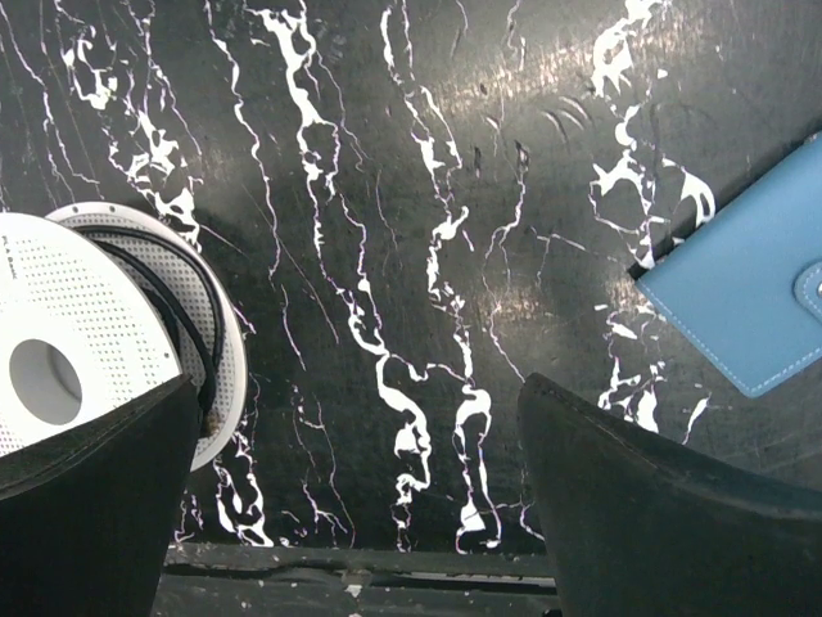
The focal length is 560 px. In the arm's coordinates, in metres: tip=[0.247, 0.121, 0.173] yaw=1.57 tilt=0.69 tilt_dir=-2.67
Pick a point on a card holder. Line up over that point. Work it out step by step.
Card holder: at (775, 277)
Going straight down, the gripper lands at: (461, 272)
Error right in the image: about 0.136 m
Error up in the image: about 0.011 m
Image right, in the arm's axes = (cos(yaw), sin(yaw)) = (cos(1.57), sin(1.57)) = (0.001, 1.000)
Image up, in the arm's axes = (-sin(yaw), cos(yaw)) = (-1.000, 0.001)
Move = error right * image right + error up * image up = 0.136 * (0.001, 1.000) + 0.011 * (-1.000, 0.001) = (-0.011, 0.136) m
Target = tip + move = (0.247, 0.121) + (-0.011, 0.136) = (0.236, 0.257) m
Length of the move = sqrt((-0.011)^2 + 0.136^2) = 0.136 m
Lined up already (within 0.02 m)? 0.136 >= 0.02, so no
